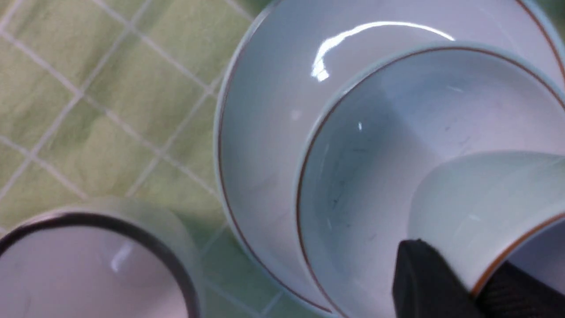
Find the distance between the spot at (310, 255) and the camera. Tell me briefly. Close to 6.9 inches.
How far from the spot at (248, 102) is the spot at (288, 206)? Tell me briefly. Around 2.3 inches, point to point.
Is the spot at (287, 259) or the spot at (125, 221) the nearer one? Answer in a sentence. The spot at (125, 221) sits closer.
what depth is the spot at (63, 105) at
Tell me briefly. About 7.8 inches.
How far does the camera sit from the spot at (209, 261)? Tell me briefly. 8.6 inches from the camera.
What depth would a depth sensor at the camera report for the spot at (288, 206)? Answer in a sentence. That's 8.2 inches.
Can you tell how far the spot at (248, 102) is from the camera? Answer in a sentence. It's about 7.6 inches away.
